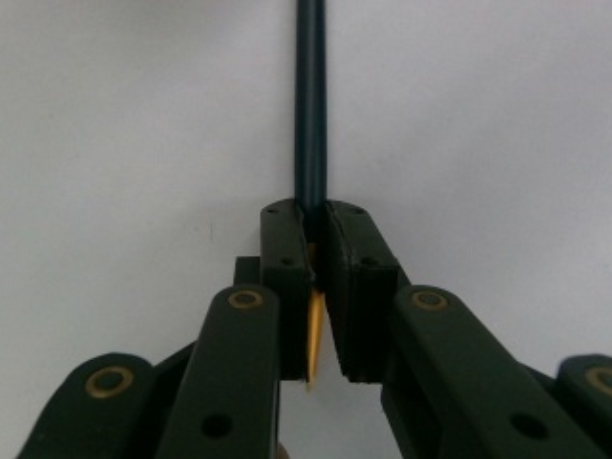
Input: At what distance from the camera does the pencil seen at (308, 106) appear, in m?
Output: about 0.104 m
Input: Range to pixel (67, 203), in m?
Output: about 0.106 m
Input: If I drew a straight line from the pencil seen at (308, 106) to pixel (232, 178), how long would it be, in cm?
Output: about 2.7 cm
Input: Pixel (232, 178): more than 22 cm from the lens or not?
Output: no
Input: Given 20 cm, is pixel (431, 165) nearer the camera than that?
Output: yes
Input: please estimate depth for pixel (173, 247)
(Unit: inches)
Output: about 4.3 in
